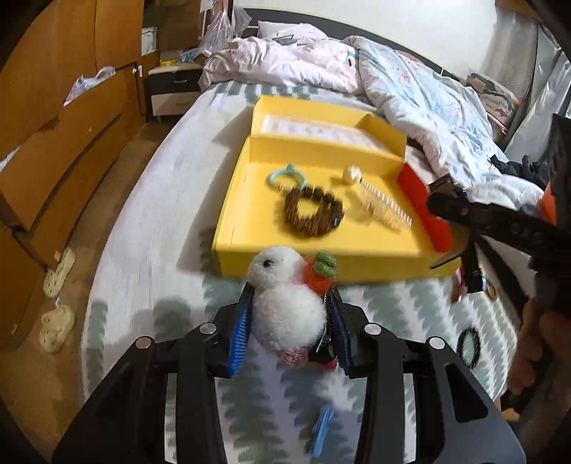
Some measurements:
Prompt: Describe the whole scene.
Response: A black gripper holds a white, plush-looking item above a bed covered with a pale leaf-patterned sheet. An open yellow box with a few small items inside sits on the bed, and another black device is held by a hand at the right. Rumpled bedding lies at the far end, with brown wooden furniture and a pair of pale slip-on shoes on the floor to the left.

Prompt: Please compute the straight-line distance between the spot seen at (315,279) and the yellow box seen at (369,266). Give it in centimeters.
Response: The distance is about 15.4 centimetres.

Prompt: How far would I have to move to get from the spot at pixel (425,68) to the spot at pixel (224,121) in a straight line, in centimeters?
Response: 165.0 centimetres

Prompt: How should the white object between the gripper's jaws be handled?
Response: It looks like a soft toy, so hold it with a gentle but steady grip and avoid squashing it.

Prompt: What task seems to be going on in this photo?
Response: Small items seem to be getting sorted into or out of an open box on a bed.

